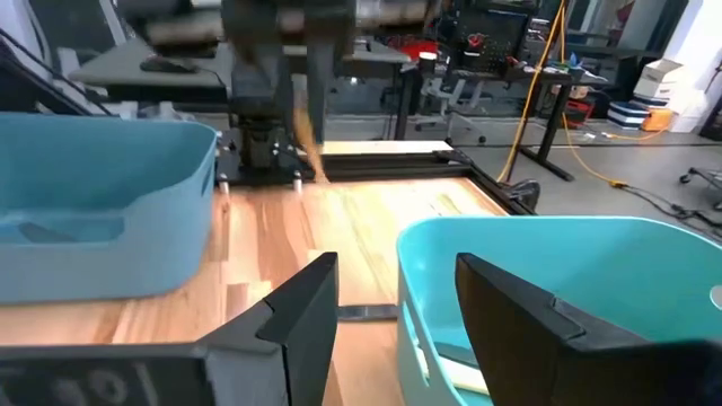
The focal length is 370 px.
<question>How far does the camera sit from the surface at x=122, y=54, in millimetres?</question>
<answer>about 979 mm</answer>
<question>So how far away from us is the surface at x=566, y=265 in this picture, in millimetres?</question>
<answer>about 341 mm</answer>
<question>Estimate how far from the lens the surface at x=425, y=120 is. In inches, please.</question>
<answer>about 134.3 in</answer>
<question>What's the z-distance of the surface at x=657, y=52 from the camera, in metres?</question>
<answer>about 4.302 m</answer>
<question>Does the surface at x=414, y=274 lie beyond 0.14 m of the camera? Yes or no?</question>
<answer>yes</answer>
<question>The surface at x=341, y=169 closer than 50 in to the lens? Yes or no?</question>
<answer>yes</answer>
